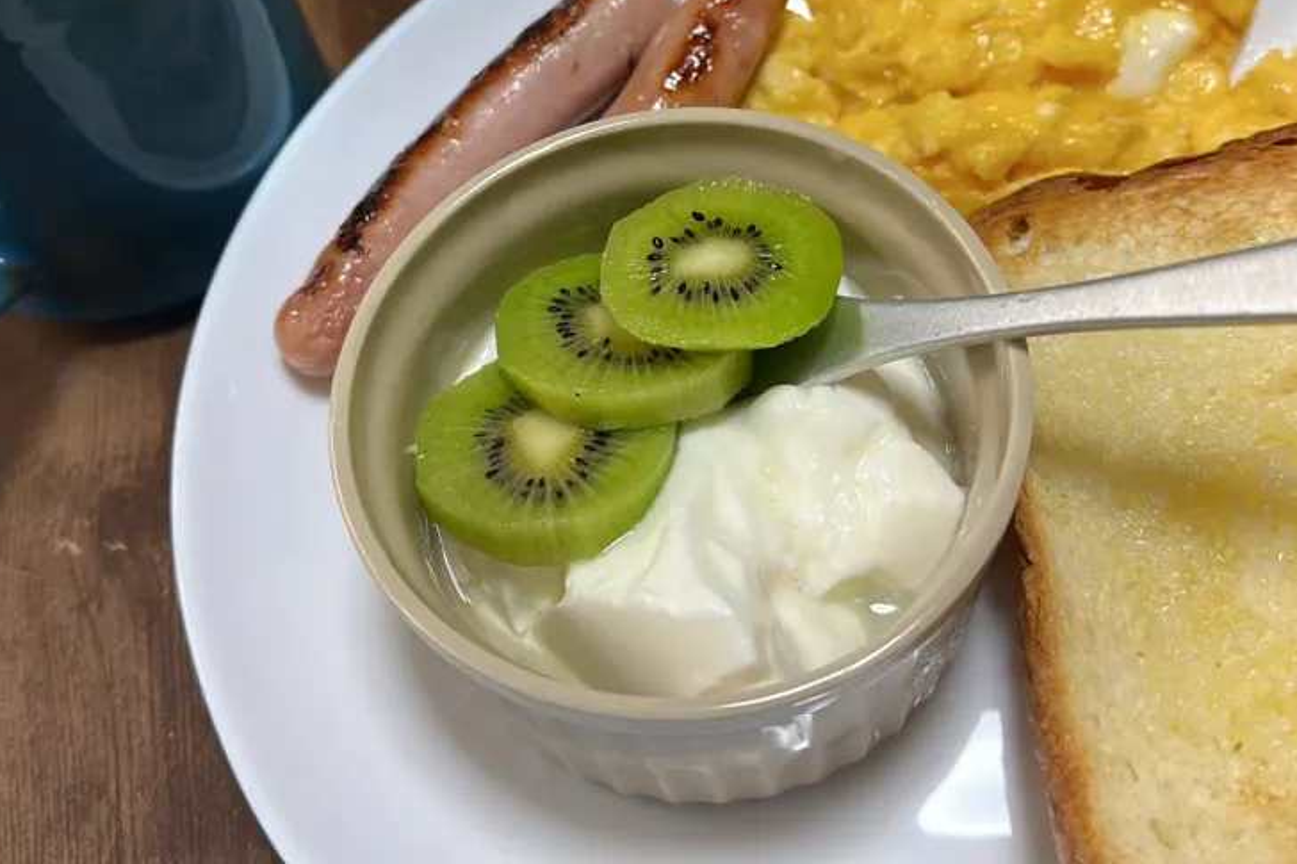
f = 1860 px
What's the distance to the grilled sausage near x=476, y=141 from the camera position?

324 millimeters

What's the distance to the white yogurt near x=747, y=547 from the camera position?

257 millimeters

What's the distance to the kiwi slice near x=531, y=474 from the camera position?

269 millimeters

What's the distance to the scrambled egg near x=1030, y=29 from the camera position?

336 millimeters

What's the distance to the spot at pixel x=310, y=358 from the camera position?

310 millimeters

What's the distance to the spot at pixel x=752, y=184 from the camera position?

292 millimeters

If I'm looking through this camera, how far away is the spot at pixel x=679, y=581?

251 millimeters

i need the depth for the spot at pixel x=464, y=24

357 millimeters

